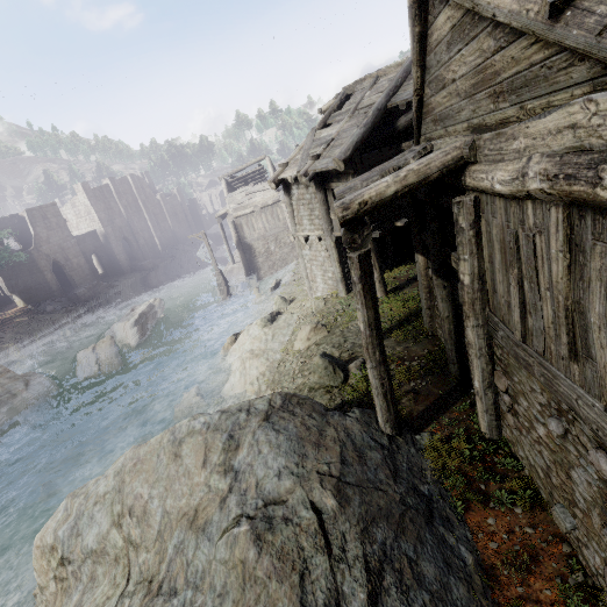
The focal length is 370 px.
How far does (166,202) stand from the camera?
6219cm

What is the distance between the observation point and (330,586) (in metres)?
4.79

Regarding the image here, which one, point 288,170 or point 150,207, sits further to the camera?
point 150,207

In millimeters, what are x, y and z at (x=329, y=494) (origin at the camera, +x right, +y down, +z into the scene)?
(415, 3018, 5965)

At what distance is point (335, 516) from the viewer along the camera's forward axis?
5.61 metres

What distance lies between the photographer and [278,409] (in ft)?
26.1

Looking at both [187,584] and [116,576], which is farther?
[116,576]

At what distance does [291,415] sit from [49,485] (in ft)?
39.7

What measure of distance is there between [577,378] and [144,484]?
688 centimetres

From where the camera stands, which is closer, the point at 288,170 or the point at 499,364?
the point at 499,364

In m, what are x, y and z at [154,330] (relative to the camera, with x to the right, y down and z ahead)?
(-11.34, 2.04, 28.39)

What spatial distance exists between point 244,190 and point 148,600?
31.7 meters

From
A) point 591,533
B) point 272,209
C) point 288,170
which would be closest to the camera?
point 591,533

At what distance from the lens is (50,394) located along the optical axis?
21.9m

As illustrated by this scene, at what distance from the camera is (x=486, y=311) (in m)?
6.51

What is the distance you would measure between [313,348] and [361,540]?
340 inches

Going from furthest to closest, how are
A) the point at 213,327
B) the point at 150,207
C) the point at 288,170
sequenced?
the point at 150,207 → the point at 213,327 → the point at 288,170

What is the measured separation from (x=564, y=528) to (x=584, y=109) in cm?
537

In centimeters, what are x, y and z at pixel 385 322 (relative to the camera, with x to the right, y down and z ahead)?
(298, 68, 1354)

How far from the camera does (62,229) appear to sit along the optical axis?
143 ft

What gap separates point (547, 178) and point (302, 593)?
17.9 ft

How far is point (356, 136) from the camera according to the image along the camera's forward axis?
13.5m

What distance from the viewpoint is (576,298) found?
369 cm
